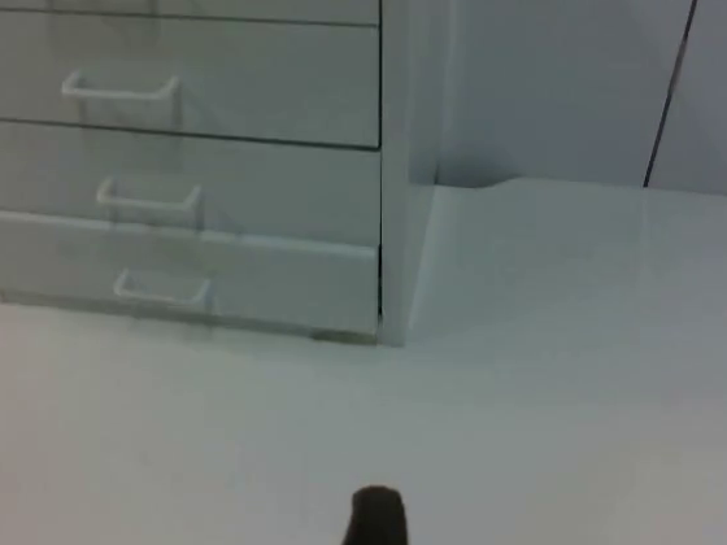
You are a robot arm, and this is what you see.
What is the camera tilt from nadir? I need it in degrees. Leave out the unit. 50
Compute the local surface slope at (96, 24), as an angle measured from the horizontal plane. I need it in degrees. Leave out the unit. 90
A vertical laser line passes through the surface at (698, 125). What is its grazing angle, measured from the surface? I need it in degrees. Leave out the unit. 1
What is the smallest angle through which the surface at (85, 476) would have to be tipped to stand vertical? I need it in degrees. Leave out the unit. 90
